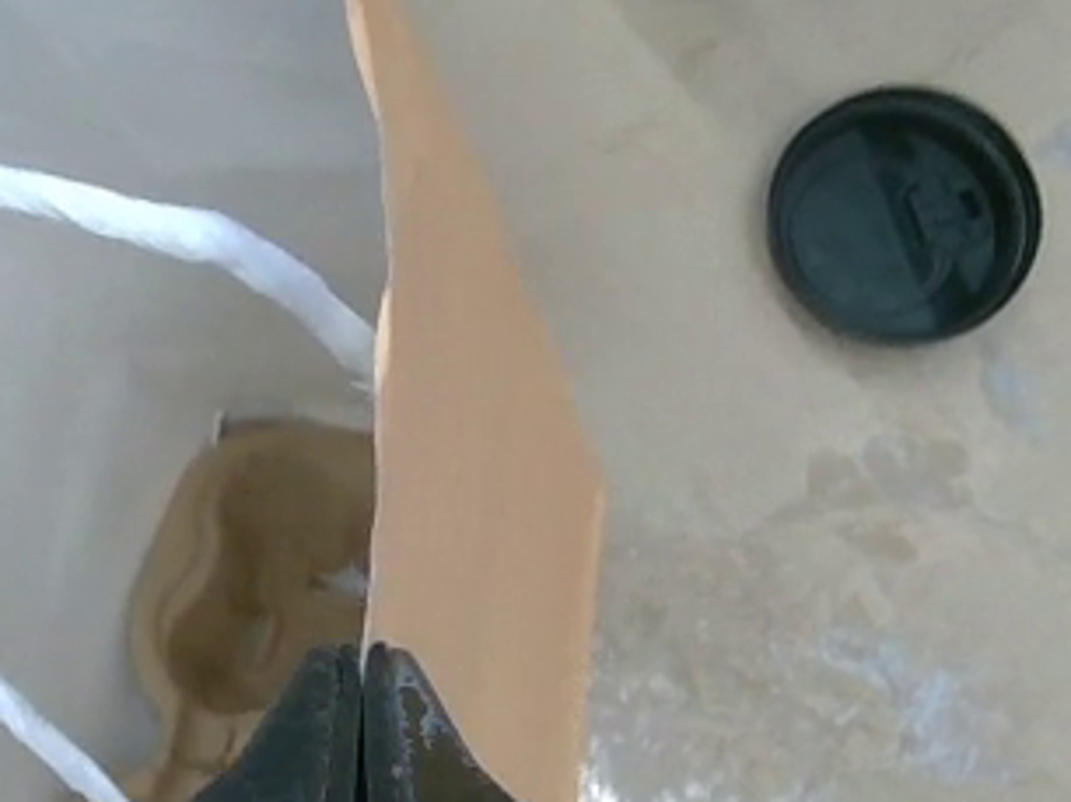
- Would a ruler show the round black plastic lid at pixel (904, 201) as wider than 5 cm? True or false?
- True
